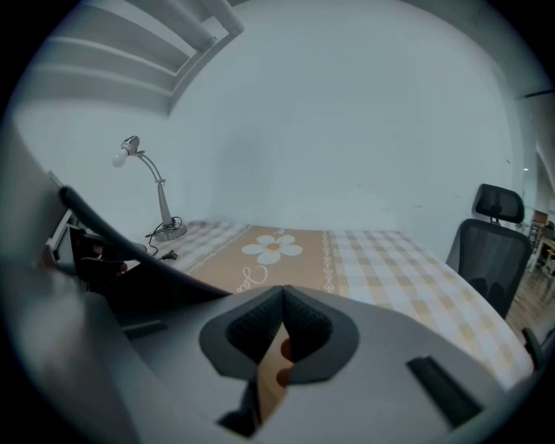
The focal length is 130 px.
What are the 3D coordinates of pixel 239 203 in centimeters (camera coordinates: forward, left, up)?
(57.3, 19.3, 7.9)

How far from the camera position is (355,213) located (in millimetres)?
471

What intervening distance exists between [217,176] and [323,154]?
0.48 metres

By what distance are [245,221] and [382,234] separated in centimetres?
57.8

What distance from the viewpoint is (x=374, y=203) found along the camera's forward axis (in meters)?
0.44

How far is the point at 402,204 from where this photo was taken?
0.41 m

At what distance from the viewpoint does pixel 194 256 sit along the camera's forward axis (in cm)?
33.6

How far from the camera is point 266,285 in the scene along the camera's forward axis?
0.23 metres

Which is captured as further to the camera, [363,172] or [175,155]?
[175,155]

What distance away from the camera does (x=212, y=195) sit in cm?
59.6

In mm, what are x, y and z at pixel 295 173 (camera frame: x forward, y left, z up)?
(483, -50, 184)

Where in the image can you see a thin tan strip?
(270, 382)

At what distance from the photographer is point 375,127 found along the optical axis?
36.2 centimetres

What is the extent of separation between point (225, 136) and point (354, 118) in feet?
1.76

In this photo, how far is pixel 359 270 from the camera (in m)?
0.26

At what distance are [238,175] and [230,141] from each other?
16.0 centimetres

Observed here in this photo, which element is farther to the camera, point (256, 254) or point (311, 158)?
point (311, 158)

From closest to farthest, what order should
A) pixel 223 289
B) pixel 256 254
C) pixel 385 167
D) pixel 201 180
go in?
pixel 223 289 → pixel 256 254 → pixel 385 167 → pixel 201 180
